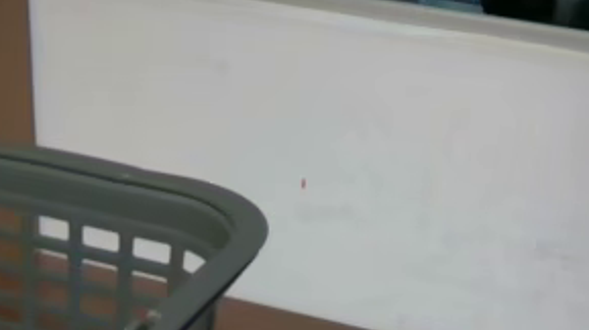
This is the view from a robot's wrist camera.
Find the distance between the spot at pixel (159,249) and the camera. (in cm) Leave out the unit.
43.3

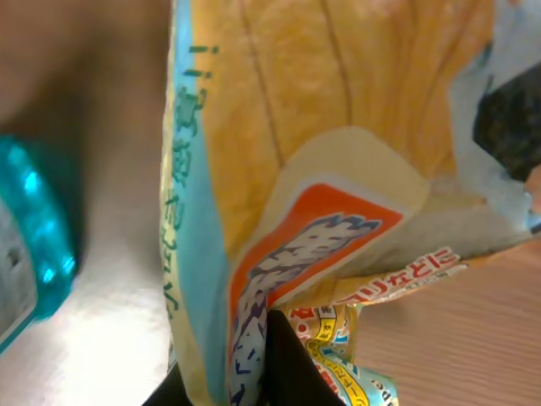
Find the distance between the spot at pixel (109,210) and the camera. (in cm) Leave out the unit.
17.2

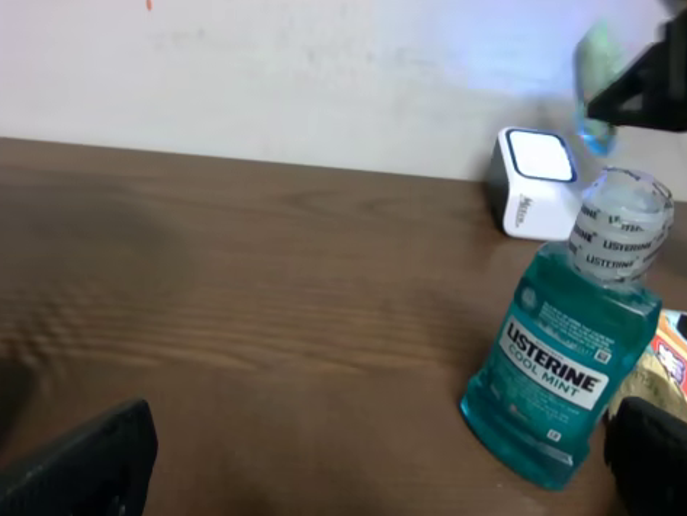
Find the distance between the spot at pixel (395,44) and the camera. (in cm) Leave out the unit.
53.3

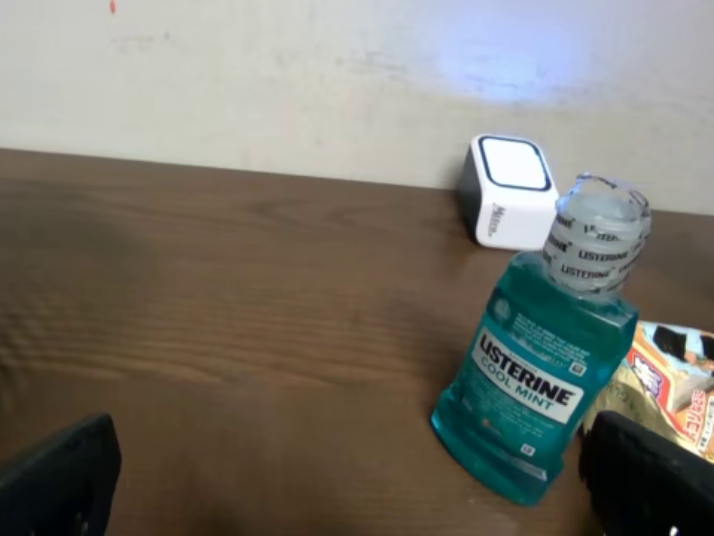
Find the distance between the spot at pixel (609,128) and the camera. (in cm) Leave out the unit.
61.3

